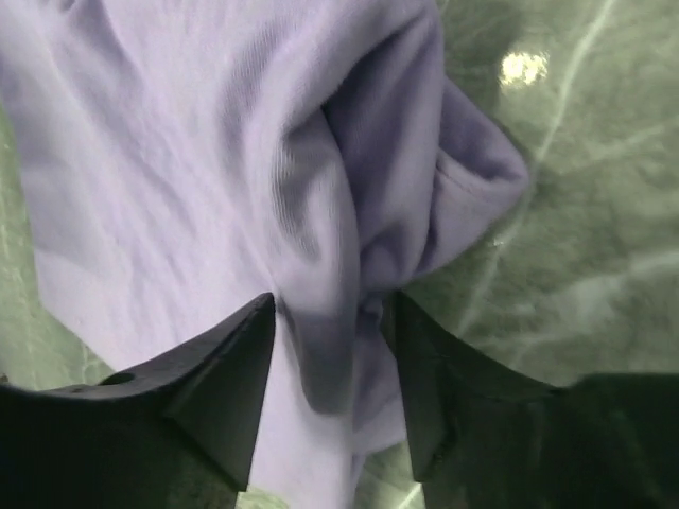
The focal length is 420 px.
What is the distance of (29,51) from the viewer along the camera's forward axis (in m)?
0.20

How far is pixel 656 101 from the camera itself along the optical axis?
0.09 meters

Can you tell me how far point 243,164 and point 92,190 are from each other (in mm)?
136

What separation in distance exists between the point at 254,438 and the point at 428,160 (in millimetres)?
89

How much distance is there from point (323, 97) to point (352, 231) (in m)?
0.03

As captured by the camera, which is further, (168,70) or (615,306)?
(168,70)

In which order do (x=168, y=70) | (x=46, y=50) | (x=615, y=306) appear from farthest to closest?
(x=46, y=50) → (x=168, y=70) → (x=615, y=306)

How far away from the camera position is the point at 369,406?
0.495 feet

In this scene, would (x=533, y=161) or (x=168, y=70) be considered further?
(x=168, y=70)

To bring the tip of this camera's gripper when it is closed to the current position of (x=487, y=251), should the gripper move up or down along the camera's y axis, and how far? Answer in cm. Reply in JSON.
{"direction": "up", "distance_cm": 1.9}

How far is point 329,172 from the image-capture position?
0.10m

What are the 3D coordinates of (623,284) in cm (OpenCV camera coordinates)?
(7.2, 0.8, 10.8)

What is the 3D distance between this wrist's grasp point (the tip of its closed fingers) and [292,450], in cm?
7.2

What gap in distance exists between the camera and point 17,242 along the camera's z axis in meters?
0.39

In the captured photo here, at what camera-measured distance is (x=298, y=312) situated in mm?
125

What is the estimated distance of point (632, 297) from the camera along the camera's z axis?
0.11m

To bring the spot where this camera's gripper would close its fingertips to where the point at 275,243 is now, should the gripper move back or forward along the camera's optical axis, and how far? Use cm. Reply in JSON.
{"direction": "back", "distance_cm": 3.5}

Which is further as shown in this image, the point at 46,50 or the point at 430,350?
the point at 46,50

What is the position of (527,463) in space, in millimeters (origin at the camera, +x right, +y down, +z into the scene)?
(20, 23, 45)

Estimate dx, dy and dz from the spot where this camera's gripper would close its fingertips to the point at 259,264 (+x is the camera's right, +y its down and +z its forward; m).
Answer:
(-0.028, -0.014, 0.009)

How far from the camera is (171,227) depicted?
189 millimetres

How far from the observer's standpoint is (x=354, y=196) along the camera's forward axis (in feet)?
0.37

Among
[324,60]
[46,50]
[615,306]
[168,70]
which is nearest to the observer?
[324,60]

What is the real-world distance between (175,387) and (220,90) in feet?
0.28

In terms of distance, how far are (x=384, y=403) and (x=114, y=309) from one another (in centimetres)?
17.7

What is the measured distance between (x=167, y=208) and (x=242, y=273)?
5.1cm

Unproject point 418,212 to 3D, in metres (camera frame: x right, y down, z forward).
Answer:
(0.018, -0.010, 0.107)
